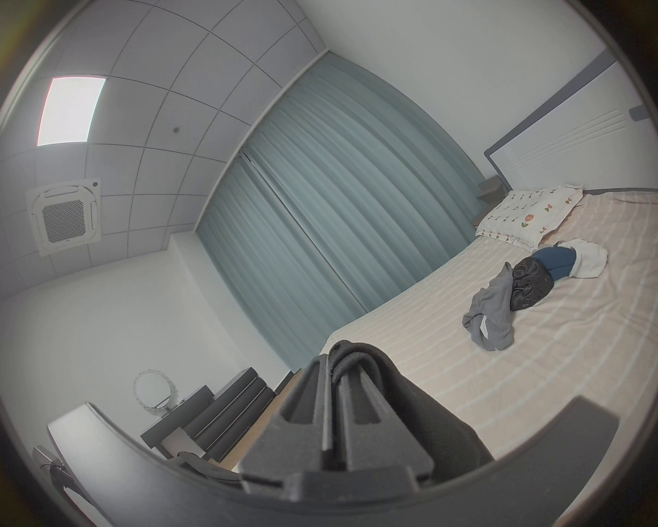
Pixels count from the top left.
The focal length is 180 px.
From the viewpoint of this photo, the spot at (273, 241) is 81.2 inches away.
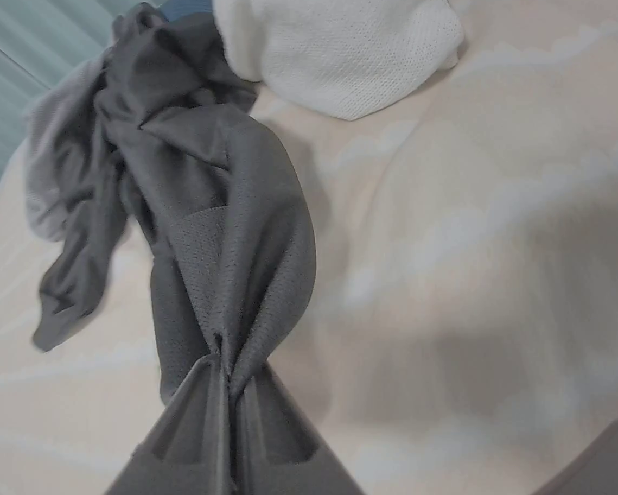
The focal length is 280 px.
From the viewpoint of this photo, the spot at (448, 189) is 5.0 inches away.
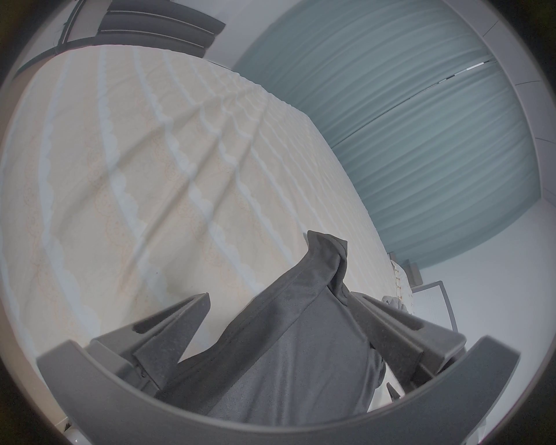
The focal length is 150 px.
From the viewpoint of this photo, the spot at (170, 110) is 6.0 inches away.
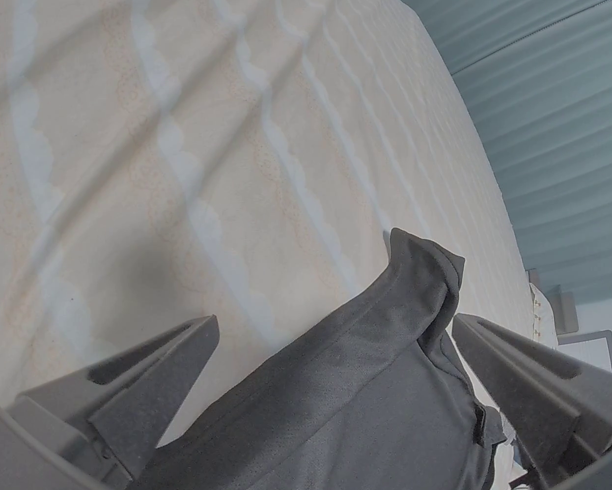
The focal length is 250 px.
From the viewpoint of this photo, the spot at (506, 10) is 25.9 inches away.
